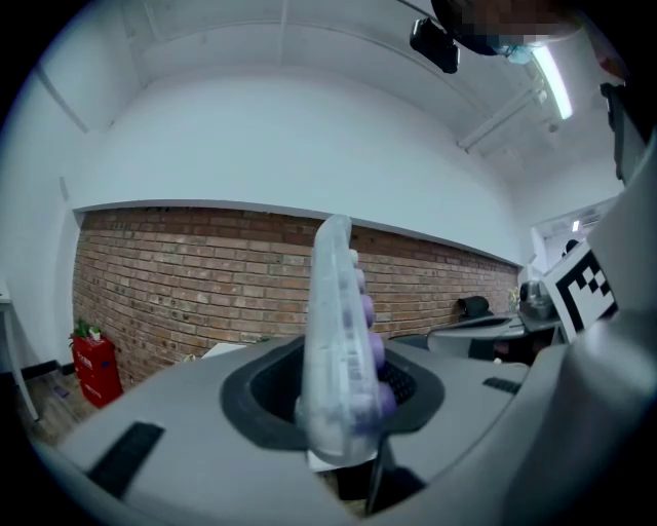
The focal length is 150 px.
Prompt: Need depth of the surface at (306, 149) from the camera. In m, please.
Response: I'd say 0.711 m.

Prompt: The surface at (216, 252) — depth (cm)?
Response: Depth: 68.2 cm.

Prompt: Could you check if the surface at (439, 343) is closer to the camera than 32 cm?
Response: yes

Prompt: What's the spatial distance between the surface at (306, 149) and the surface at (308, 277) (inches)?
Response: 26.9 in

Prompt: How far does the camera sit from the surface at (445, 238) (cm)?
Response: It's about 88.8 cm away.

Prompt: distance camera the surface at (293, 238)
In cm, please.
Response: It's about 78.9 cm away.

